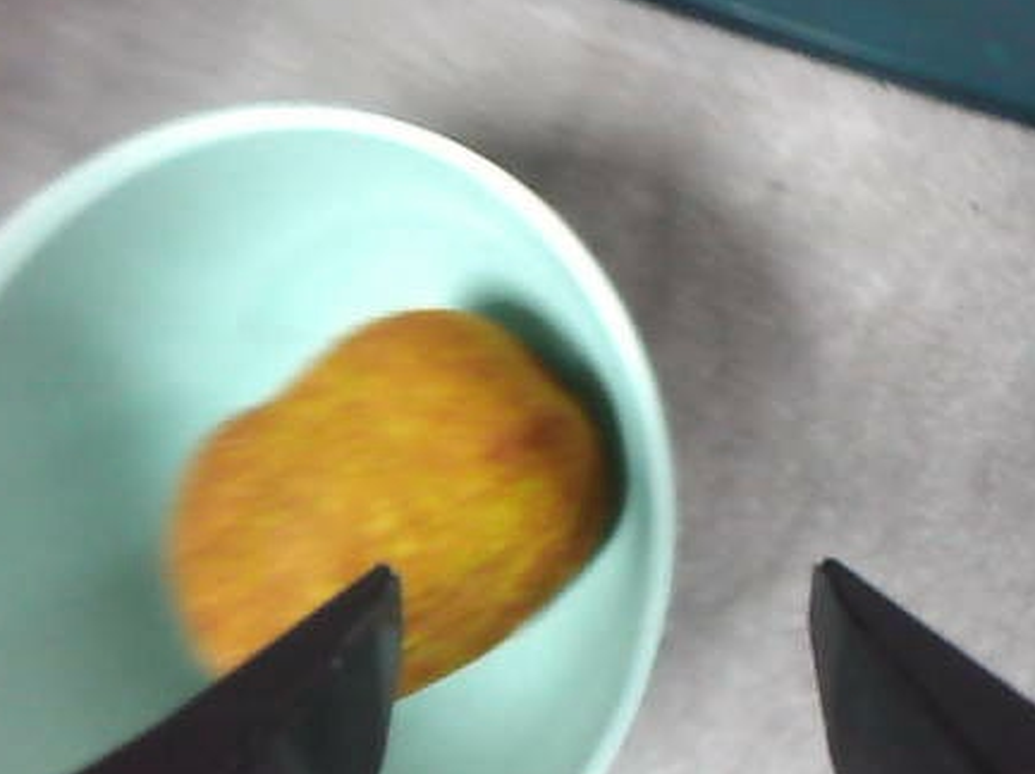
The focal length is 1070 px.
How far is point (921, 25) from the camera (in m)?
0.19
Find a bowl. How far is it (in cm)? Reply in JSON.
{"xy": [180, 273], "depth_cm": 18.9}
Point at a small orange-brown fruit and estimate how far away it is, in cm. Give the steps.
Pixel: (429, 452)
Edge pixels: (199, 648), (565, 388)
Size in the image = √((565 - 199)² + (648 - 388)²) = 449 px
Actual size ≈ 6.7 cm
Distance = focal length × actual size / size in the image = 1070 × 6.7 / 449 = 16.0 cm
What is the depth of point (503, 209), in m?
0.16
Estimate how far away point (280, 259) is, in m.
0.19
